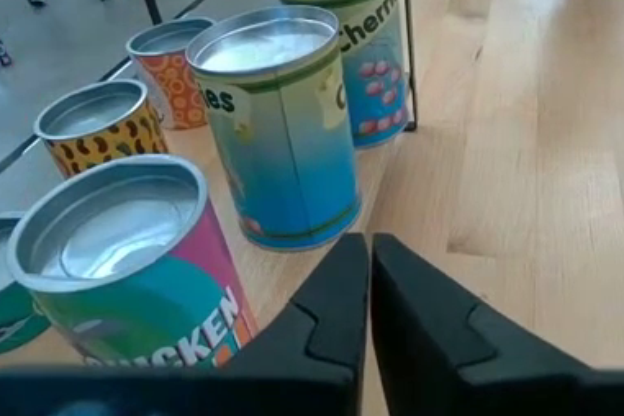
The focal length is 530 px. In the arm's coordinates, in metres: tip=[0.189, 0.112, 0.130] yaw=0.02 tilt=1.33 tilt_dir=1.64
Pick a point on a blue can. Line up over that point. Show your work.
Blue can: at (264, 58)
Spot straight below the gripper: below the image
Error right in the image ≈ -0.032 m
Error up in the image ≈ 0.127 m
Image right, in the arm's axes = (cos(yaw), sin(yaw)) = (cos(0.02), sin(0.02)) = (1.000, 0.020)
Image up, in the arm's axes = (-sin(yaw), cos(yaw)) = (-0.020, 1.000)
Move = error right · image right + error up · image up = -0.032 · (1.000, 0.020) + 0.127 · (-0.020, 1.000) = (-0.035, 0.126) m
New position = tip + move = (0.189, 0.112) + (-0.035, 0.126) = (0.154, 0.238) m
Distance to move = √((-0.035)² + 0.126²) = 0.131 m
Lined up before moving (within 0.02 m)? 0.131 ≥ 0.02, so no
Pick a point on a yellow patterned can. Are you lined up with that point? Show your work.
Yellow patterned can: at (95, 128)
Spot straight below the gripper: below the image
Error right in the image ≈ -0.145 m
Error up in the image ≈ 0.179 m
Image right, in the arm's axes = (cos(yaw), sin(yaw)) = (cos(0.02), sin(0.02)) = (1.000, 0.020)
Image up, in the arm's axes = (-sin(yaw), cos(yaw)) = (-0.020, 1.000)
Move = error right · image right + error up · image up = -0.145 · (1.000, 0.020) + 0.179 · (-0.020, 1.000) = (-0.149, 0.176) m
New position = tip + move = (0.189, 0.112) + (-0.149, 0.176) = (0.040, 0.288) m
Distance to move = √((-0.149)² + 0.176²) = 0.231 m
Lined up (within 0.02 m)? 0.231 ≥ 0.02, so no
